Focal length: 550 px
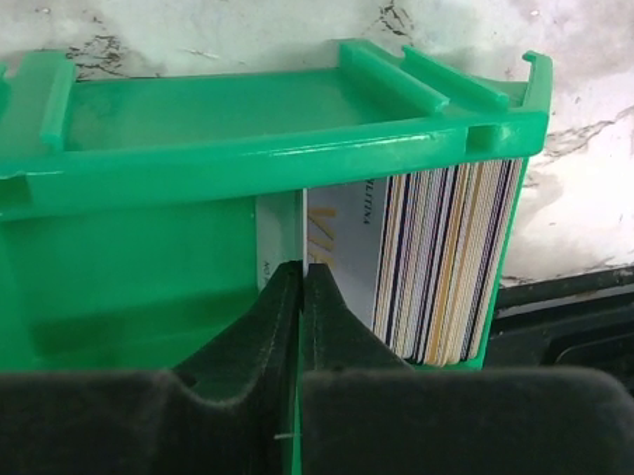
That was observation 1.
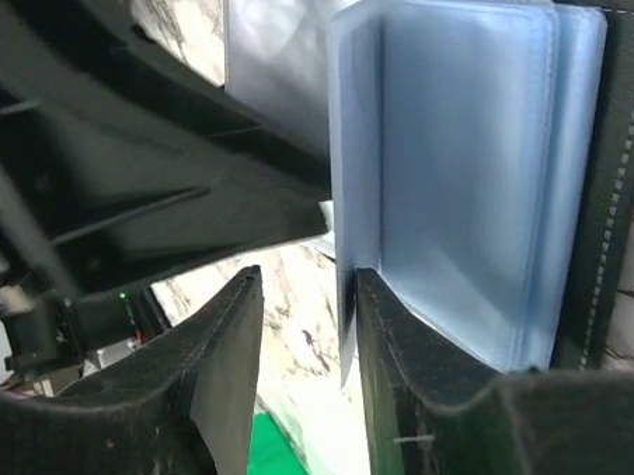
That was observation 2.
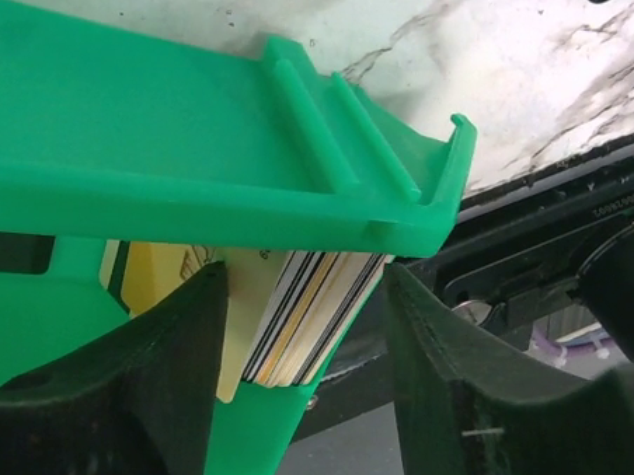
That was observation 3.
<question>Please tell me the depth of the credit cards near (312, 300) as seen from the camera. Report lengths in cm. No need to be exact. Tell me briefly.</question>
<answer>15 centimetres.</answer>
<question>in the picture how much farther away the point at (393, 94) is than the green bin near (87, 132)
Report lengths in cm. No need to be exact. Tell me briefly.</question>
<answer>The gap is 8 centimetres.</answer>
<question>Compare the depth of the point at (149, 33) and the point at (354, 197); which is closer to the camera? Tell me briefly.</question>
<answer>The point at (354, 197) is nearer.</answer>
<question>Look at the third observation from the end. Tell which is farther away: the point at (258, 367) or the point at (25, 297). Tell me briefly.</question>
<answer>The more distant is the point at (25, 297).</answer>
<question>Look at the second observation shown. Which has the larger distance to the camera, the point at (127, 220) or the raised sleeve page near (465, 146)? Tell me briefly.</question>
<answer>That would be the point at (127, 220).</answer>
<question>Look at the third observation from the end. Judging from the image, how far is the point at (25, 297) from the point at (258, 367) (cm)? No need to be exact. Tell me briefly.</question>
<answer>14 centimetres or so.</answer>
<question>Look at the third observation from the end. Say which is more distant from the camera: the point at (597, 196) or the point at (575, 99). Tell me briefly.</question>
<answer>The point at (597, 196) sits farther back.</answer>
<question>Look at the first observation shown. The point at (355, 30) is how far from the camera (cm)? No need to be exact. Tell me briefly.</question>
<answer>17 centimetres or so.</answer>
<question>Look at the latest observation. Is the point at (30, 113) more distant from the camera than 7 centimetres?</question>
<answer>yes</answer>
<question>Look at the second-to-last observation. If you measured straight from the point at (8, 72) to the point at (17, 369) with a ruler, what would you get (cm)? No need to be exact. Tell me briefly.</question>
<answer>47 centimetres or so.</answer>
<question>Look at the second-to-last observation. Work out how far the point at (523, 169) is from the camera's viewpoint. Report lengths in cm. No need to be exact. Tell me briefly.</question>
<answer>Approximately 12 centimetres.</answer>
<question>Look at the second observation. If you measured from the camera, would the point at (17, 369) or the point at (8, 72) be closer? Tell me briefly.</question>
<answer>The point at (8, 72), it seems.</answer>
